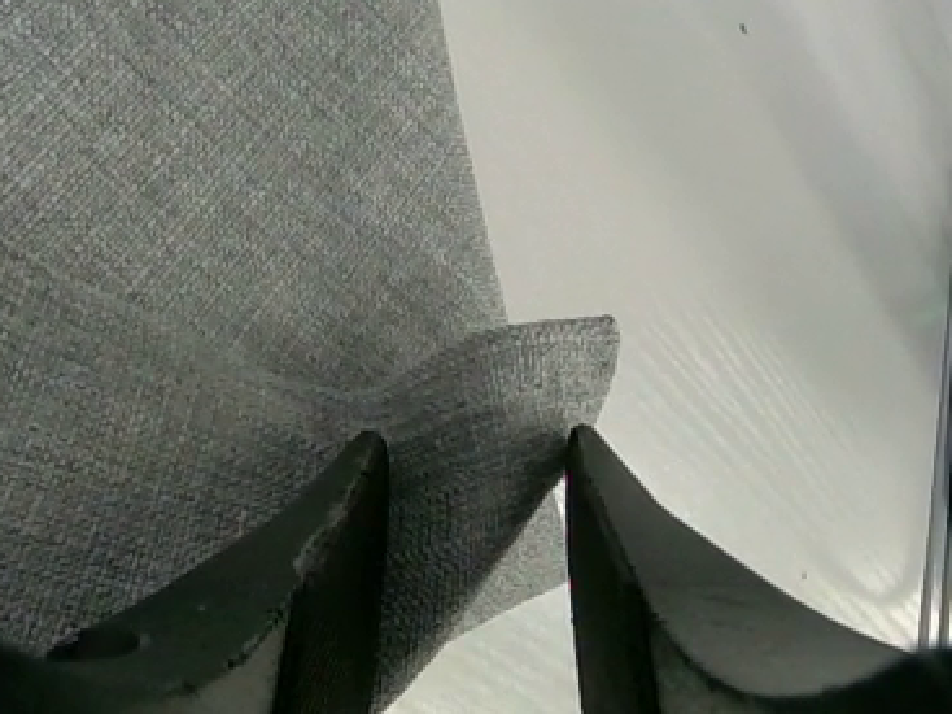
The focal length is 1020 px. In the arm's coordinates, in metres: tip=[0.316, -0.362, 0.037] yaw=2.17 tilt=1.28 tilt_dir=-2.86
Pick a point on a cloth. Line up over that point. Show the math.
Cloth: pixel (58, 209)
Spot straight below the gripper: (467, 451)
Offset right in the image ≈ -0.054 m
Offset up in the image ≈ 0.029 m
Image right, in the arm's axes = (cos(yaw), sin(yaw)) = (cos(2.17), sin(2.17)) = (-0.564, 0.826)
Image up, in the arm's axes = (-sin(yaw), cos(yaw)) = (-0.826, -0.564)
Move = offset right * image right + offset up * image up = -0.054 * (-0.564, 0.826) + 0.029 * (-0.826, -0.564) = (0.007, -0.061) m
New position = tip + move = (0.316, -0.362) + (0.007, -0.061) = (0.323, -0.423) m
Distance to move = sqrt(0.007^2 + (-0.061)^2) = 0.061 m
Lined up before moving (within 0.02 m)? 0.061 >= 0.02, so no
